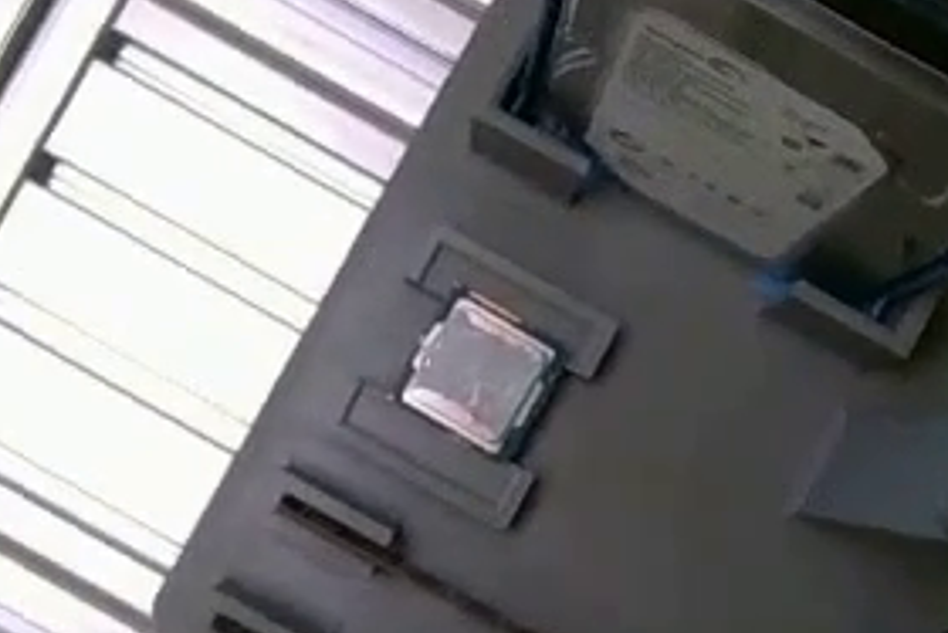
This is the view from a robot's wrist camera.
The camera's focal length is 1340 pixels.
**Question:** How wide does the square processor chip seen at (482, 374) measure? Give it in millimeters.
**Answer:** 36 mm.

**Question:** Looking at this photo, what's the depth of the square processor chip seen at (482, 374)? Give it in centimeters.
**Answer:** 35.9 cm.

